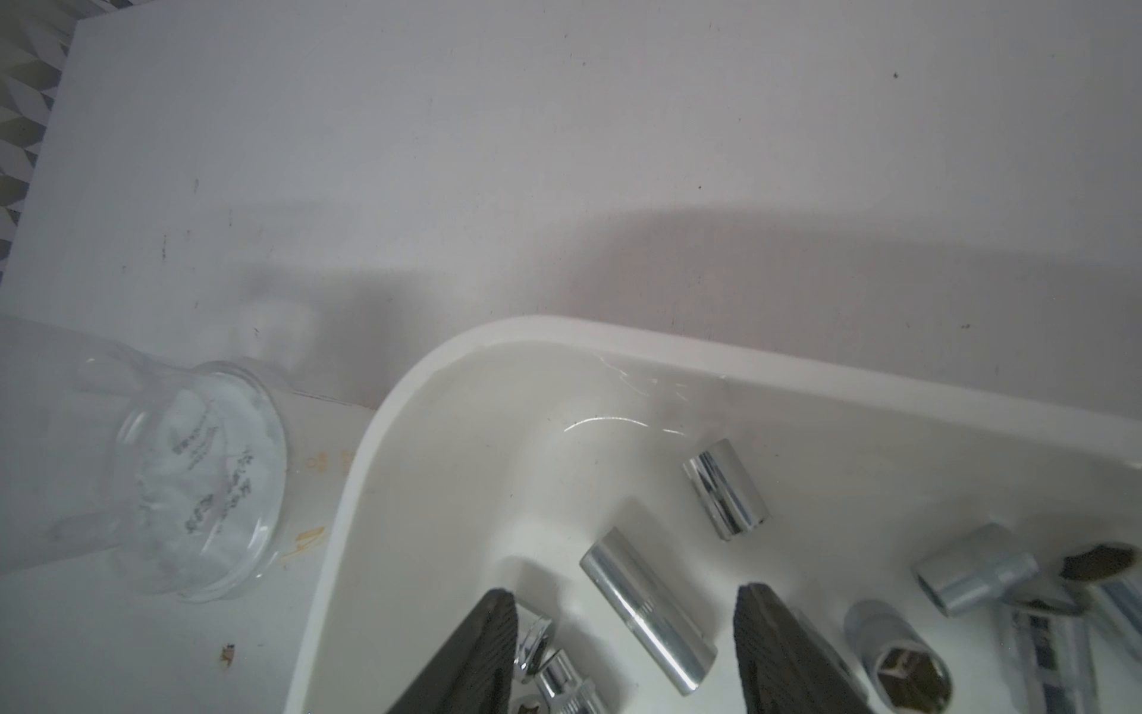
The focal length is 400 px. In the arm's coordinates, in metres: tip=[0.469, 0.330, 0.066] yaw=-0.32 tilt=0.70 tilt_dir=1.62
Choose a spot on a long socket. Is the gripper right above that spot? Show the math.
Long socket: at (649, 619)
Spot straight below the gripper: (639, 559)
Error right in the picture ≈ 0.004 m
Error up in the picture ≈ -0.015 m
Picture right, in the arm's axes = (cos(yaw), sin(yaw)) = (cos(-0.32), sin(-0.32)) = (0.949, -0.315)
Picture up, in the arm's axes = (-sin(yaw), cos(yaw)) = (0.315, 0.949)
Move = error right × picture right + error up × picture up = 0.004 × (0.949, -0.315) + (-0.015) × (0.315, 0.949) = (-0.001, -0.015) m
Goal = tip + move = (0.469, 0.330) + (-0.001, -0.015) = (0.468, 0.315) m
Distance to move = √((-0.001)² + (-0.015)²) = 0.015 m
Lined up (within 0.02 m)? 0.015 < 0.02, so yes
